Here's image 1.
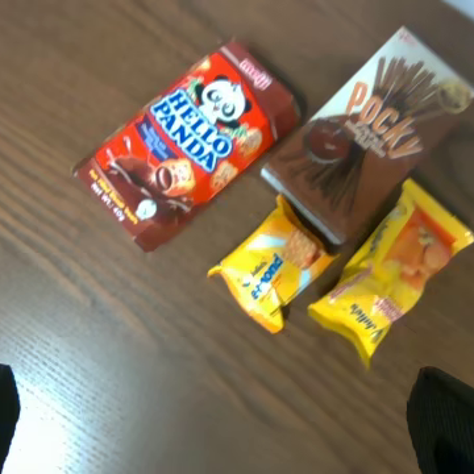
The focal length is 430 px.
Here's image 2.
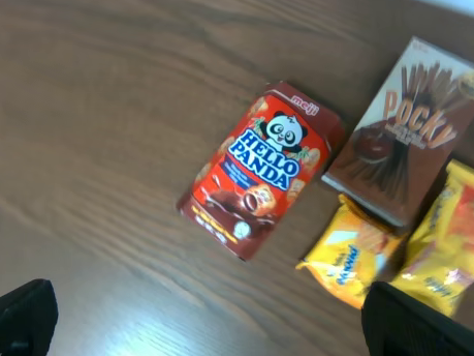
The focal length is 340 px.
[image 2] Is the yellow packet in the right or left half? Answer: right
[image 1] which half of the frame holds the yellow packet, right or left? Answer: right
